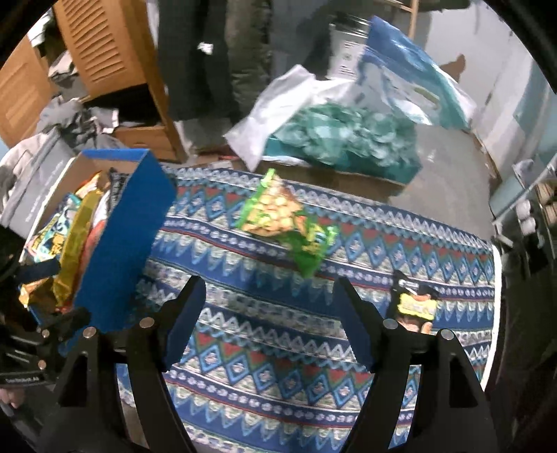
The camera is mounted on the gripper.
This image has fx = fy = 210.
Question: Tell me the distance from the viewpoint to pixel x=419, y=260.
Answer: 10.8 inches.

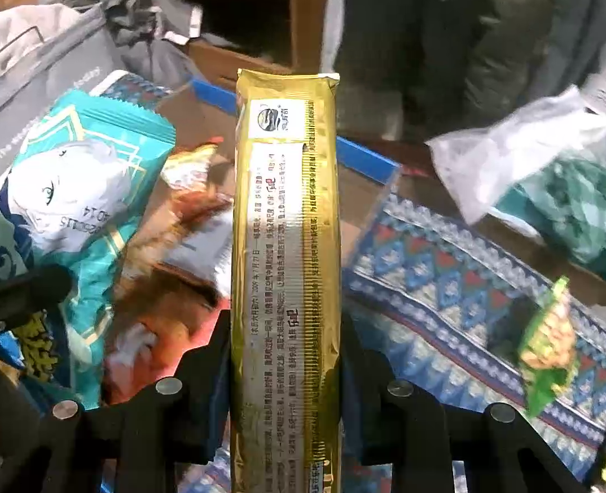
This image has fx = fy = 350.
Question: Tell me the distance from the viewpoint to pixel x=514, y=36.
Answer: 11.9 inches.

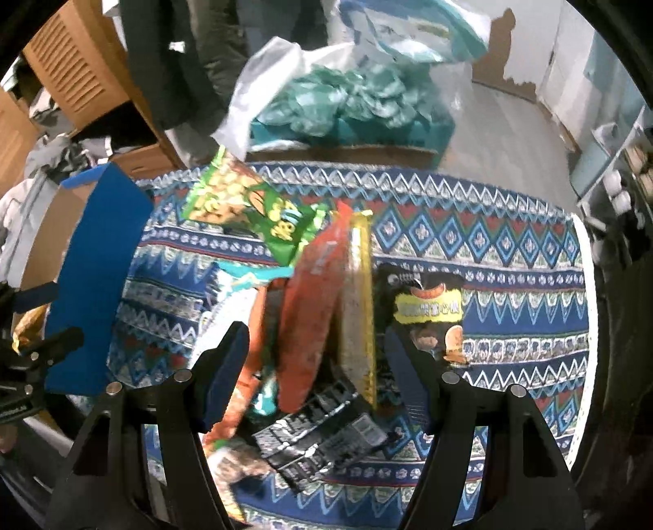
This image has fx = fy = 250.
Question: Tell me the distance from the viewpoint to pixel x=348, y=341.
Answer: 7.8 inches.

